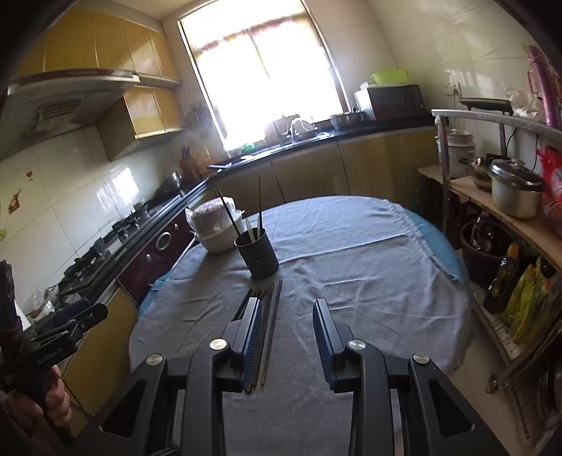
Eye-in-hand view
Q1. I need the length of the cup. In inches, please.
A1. 4.9 inches

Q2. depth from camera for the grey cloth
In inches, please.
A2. 19.1 inches

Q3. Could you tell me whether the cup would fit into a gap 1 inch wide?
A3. no

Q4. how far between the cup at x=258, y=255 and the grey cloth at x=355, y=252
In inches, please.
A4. 8.9 inches

